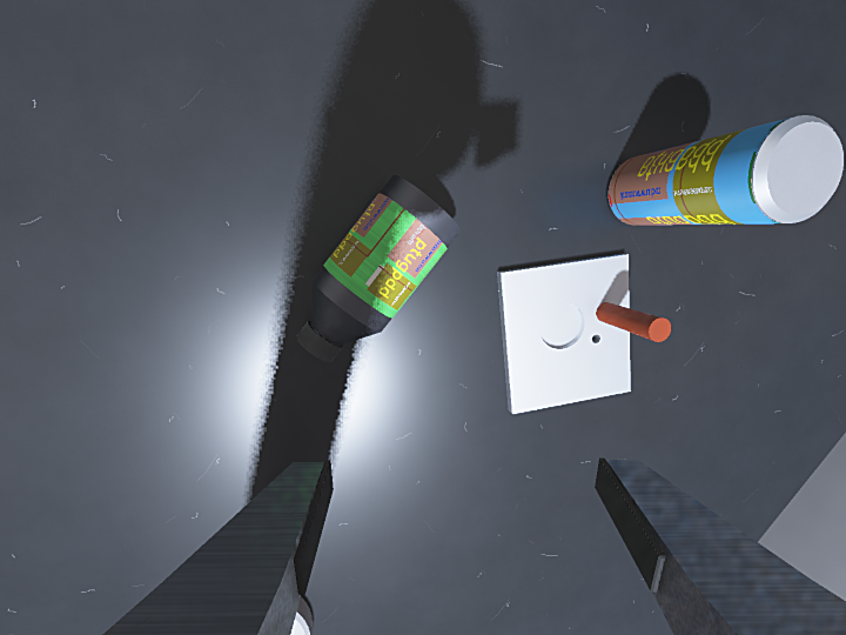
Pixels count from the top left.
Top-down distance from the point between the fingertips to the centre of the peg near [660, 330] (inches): 7.1 inches
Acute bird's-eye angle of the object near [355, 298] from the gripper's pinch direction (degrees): 51 degrees
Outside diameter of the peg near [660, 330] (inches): 0.7 inches
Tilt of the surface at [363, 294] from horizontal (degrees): 1 degree
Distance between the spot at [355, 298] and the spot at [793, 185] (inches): 9.5 inches
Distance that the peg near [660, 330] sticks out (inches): 2.5 inches
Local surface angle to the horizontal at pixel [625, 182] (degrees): 90 degrees
